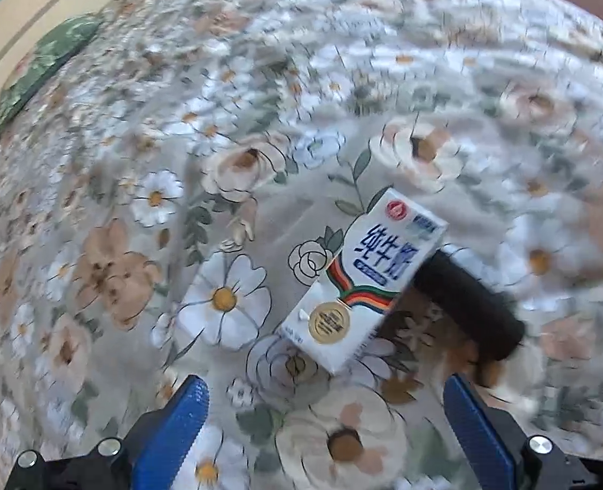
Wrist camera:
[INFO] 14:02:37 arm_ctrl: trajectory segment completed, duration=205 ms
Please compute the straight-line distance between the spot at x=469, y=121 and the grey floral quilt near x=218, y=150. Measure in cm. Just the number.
25.0
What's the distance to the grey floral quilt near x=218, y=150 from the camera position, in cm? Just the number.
32.5
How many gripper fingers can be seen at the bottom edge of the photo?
Two gripper fingers can be seen.
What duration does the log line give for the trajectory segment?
The log gives a duration of 205 ms.
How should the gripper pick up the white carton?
Grip it gently across its narrower sides so it doesn't get squashed or leak.
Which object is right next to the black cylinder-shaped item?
A white milk carton with blue lettering is right next to it.
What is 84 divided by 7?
It is 12.
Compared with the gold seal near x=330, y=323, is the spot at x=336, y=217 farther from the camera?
Yes
